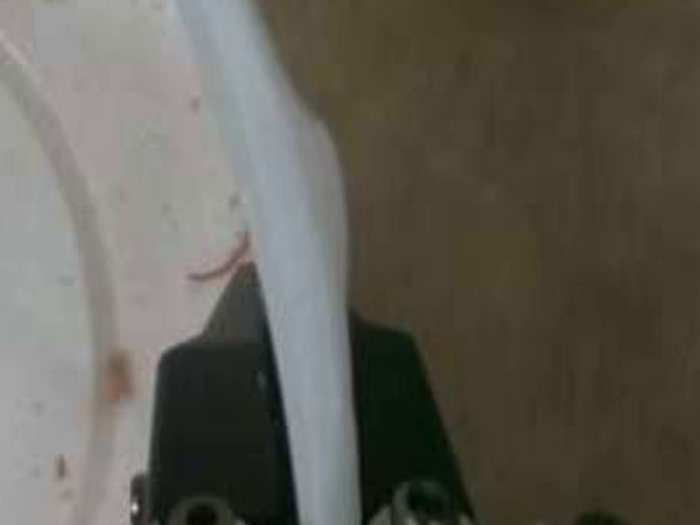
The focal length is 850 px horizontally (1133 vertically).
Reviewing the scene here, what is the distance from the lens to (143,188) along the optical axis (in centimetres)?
17.8

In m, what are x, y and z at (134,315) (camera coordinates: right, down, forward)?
(-0.047, 0.009, 0.180)

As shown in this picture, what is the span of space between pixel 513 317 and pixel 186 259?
2.077 feet

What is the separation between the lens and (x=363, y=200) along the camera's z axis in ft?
2.546

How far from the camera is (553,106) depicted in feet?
2.441

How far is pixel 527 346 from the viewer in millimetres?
785

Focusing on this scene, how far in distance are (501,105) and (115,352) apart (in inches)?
24.03

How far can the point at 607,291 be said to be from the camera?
0.758 m

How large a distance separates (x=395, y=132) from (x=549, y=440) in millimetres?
245

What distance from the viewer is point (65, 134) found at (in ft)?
0.587

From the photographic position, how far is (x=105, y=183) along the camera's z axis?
17.9 centimetres

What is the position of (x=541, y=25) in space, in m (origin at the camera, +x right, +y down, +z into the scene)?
(0.152, -0.147, 0.736)

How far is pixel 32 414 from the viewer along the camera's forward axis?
186mm

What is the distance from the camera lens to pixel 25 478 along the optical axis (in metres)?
0.186

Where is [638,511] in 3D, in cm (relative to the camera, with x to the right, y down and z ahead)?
(23.9, 15.9, 78.0)
